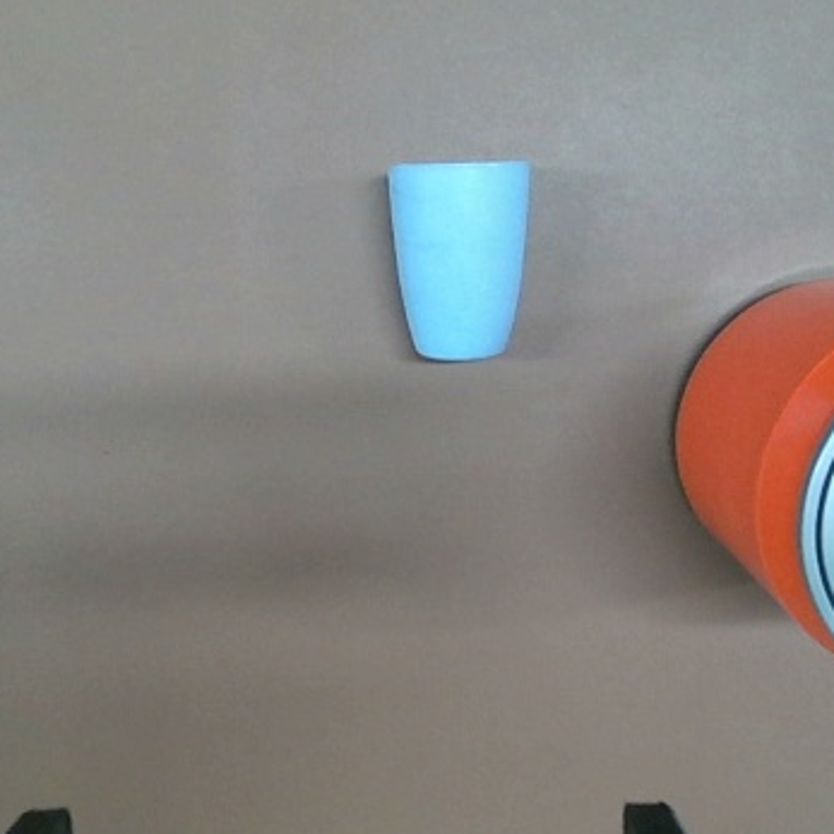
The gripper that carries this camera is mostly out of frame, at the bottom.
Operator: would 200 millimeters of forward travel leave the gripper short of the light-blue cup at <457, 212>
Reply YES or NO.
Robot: YES.
